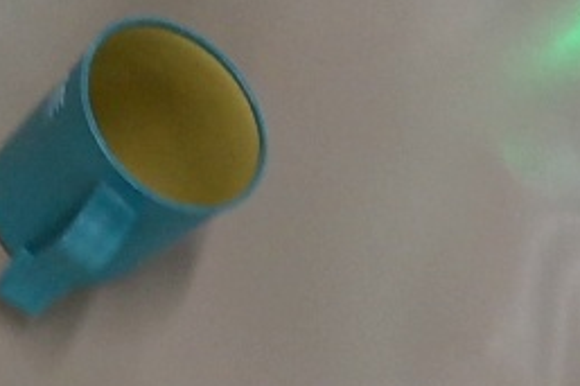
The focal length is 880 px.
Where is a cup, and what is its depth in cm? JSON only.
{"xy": [147, 141], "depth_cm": 37.5}
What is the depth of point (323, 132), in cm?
53.9
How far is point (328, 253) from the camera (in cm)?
50.2
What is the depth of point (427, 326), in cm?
54.2
